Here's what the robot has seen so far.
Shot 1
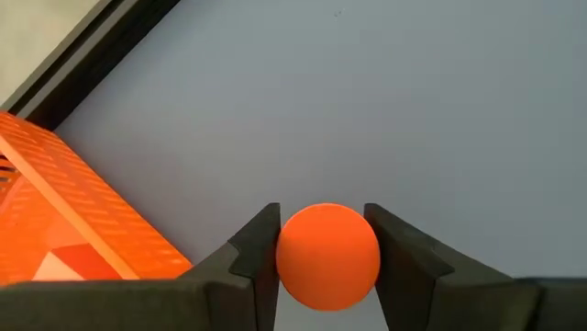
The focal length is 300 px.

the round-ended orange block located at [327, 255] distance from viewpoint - 8.1cm
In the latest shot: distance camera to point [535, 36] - 13.2cm
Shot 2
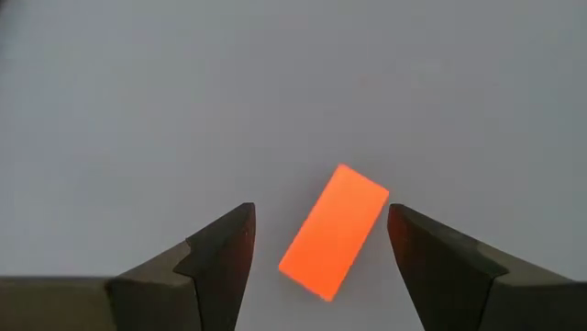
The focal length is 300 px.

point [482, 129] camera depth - 17.1cm
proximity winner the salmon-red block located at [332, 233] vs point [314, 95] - The salmon-red block located at [332, 233]
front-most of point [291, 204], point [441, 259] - Point [441, 259]
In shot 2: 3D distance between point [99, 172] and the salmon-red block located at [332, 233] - 13.9cm
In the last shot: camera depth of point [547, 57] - 18.2cm
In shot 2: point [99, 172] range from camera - 17.2cm
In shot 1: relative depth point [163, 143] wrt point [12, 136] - 3.6cm
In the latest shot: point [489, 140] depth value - 16.9cm
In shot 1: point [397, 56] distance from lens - 14.3cm
